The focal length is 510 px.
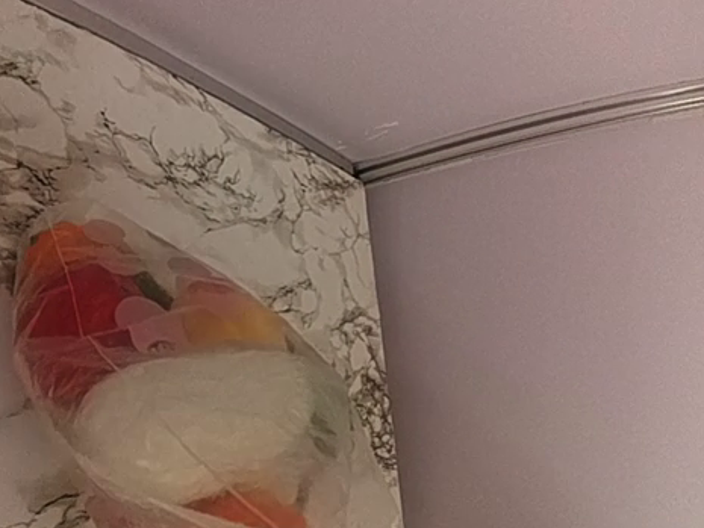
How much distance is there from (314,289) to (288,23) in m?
0.295

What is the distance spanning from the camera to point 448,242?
0.750 m

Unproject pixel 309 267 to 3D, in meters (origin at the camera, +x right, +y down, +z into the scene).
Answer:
(-0.049, 0.003, 0.593)

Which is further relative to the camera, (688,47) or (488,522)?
(488,522)

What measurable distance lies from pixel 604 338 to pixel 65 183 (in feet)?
2.087

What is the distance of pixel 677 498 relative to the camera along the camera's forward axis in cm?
53.0

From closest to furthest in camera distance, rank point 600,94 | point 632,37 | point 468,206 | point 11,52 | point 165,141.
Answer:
point 11,52 → point 165,141 → point 632,37 → point 600,94 → point 468,206

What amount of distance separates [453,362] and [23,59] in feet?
2.089

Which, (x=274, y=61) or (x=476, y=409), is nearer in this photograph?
(x=274, y=61)

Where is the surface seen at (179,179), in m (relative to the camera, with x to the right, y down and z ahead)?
(-0.151, -0.076, 0.430)

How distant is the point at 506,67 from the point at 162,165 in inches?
15.92

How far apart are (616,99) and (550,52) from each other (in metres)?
0.171

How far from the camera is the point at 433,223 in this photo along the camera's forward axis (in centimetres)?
76.7

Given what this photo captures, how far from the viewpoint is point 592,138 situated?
2.198 feet

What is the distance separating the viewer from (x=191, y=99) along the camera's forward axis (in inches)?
18.21

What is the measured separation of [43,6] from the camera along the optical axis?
32.0cm

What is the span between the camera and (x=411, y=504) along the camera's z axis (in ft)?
2.315

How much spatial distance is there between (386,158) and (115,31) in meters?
0.476

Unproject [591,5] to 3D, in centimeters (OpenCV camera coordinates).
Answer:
(24.5, -27.5, 44.9)

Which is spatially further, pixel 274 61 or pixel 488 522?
pixel 488 522

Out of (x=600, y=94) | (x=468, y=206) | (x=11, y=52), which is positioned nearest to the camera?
(x=11, y=52)

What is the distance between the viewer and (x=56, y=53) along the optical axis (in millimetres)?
327

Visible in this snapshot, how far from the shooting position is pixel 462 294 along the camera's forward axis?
728 mm
